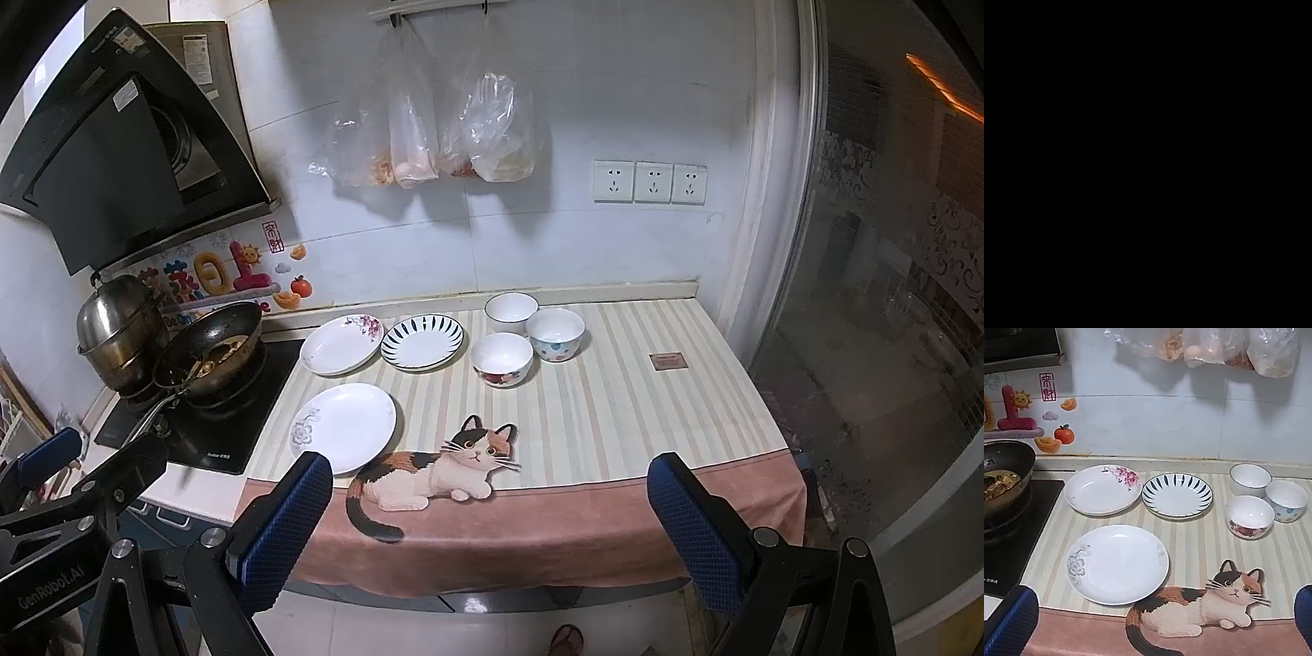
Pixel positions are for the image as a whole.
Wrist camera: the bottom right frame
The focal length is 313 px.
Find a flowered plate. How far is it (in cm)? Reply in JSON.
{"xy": [1103, 490], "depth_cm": 82.9}
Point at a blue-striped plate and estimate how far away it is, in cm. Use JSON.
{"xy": [1177, 495], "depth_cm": 81.5}
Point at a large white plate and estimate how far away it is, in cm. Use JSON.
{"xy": [1118, 563], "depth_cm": 63.2}
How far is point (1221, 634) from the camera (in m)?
0.51
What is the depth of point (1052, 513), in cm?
75.2
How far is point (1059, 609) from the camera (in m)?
0.54
